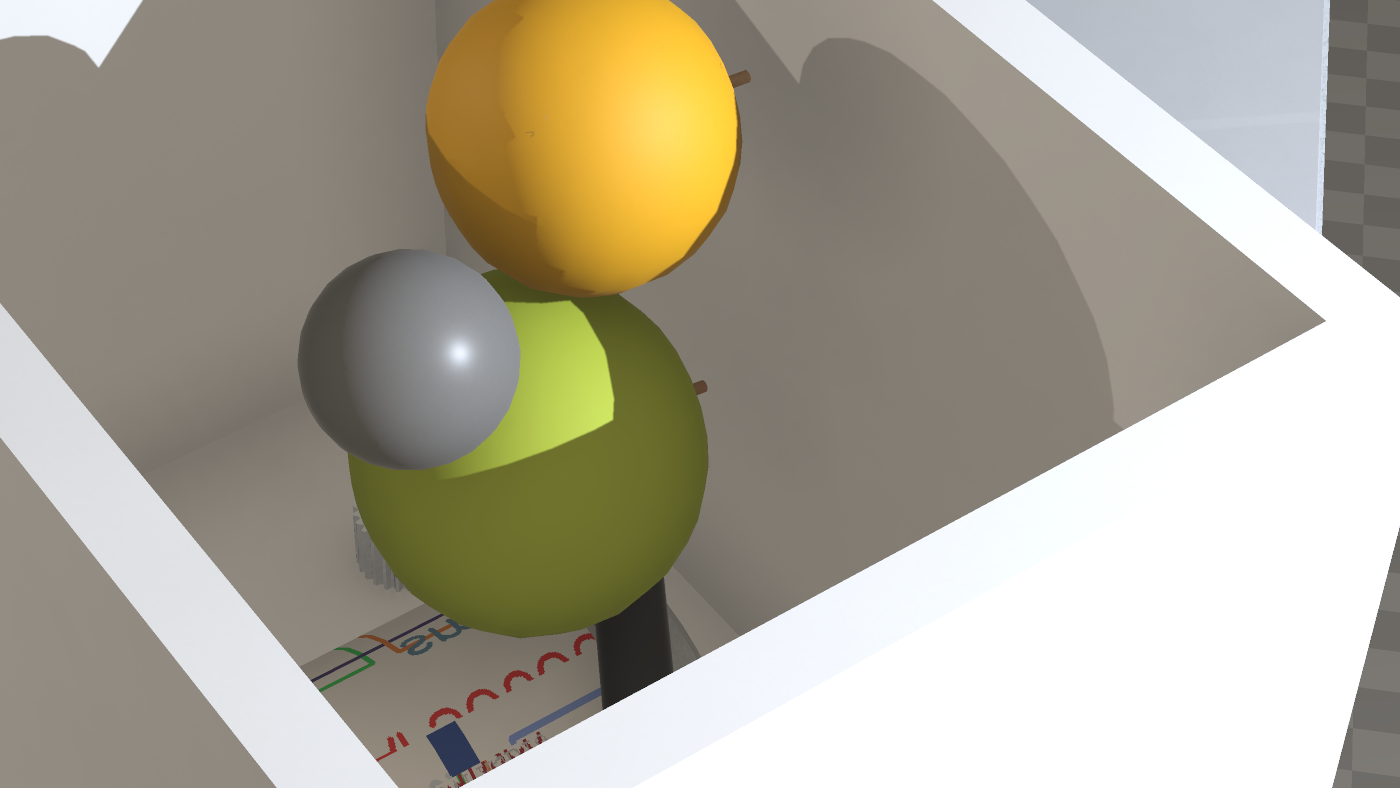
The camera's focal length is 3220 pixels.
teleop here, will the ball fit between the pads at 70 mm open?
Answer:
Yes
